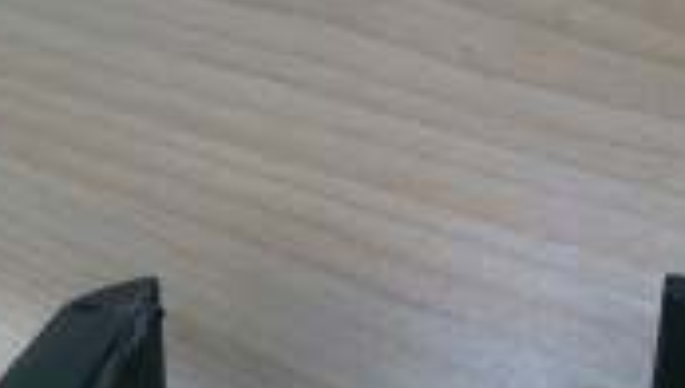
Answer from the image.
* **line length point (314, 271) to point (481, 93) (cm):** 4
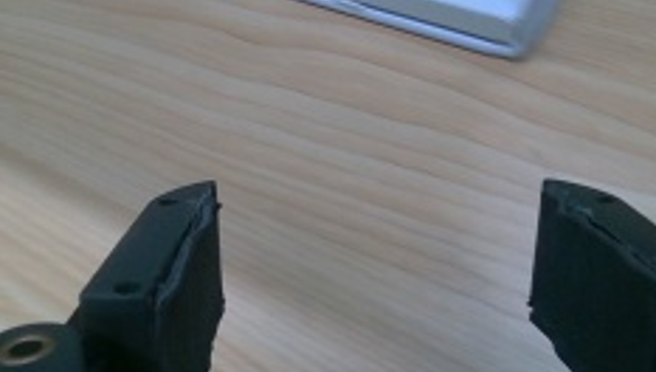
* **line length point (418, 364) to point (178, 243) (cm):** 8
